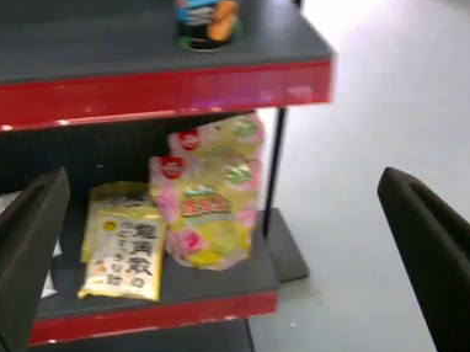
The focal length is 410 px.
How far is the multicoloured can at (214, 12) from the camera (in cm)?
37.7
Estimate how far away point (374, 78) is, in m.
2.193
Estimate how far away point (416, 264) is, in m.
0.105
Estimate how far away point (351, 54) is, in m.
2.340
